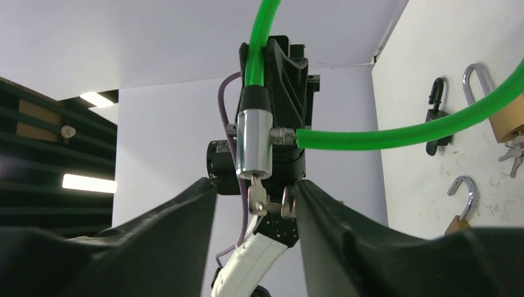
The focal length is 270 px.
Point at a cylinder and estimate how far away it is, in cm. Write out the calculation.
Position in the image: (255, 119)
Opposite edges: (254, 109), (254, 174)
Size in pixels = 174 - 109 = 65 px
True size ≈ 4.0 cm
Distance = focal length * true size / size in pixels = 270 * 4.0 / 65 = 16.6 cm
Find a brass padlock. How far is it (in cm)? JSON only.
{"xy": [457, 221], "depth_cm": 40.9}
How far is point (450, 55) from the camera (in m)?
0.433
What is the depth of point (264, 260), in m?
0.386
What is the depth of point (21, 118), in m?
2.798
